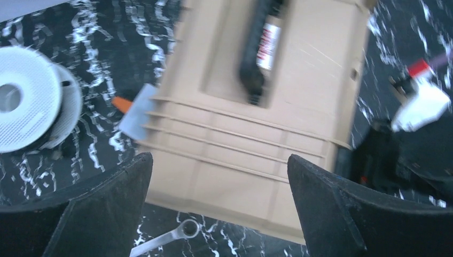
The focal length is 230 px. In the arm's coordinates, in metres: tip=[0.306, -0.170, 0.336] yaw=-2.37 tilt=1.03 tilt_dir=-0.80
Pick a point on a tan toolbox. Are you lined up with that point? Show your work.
Tan toolbox: pixel (222, 141)
Where the gripper would land if lowered straight down: (219, 161)
Offset right in the picture ≈ 0.004 m
Offset up in the picture ≈ 0.021 m
Picture right, in the arm's axes = (cos(yaw), sin(yaw)) = (cos(-2.37), sin(-2.37)) = (-0.717, -0.697)
Picture up, in the arm's axes = (-sin(yaw), cos(yaw)) = (0.697, -0.717)
Move = offset right * picture right + offset up * picture up = 0.004 * (-0.717, -0.697) + 0.021 * (0.697, -0.717) = (0.012, -0.018) m
Goal = tip + move = (0.306, -0.170) + (0.012, -0.018) = (0.318, -0.188) m
Length of the move = sqrt(0.012^2 + (-0.018)^2) = 0.022 m
Lined up (within 0.02 m)? 0.022 >= 0.02, so no
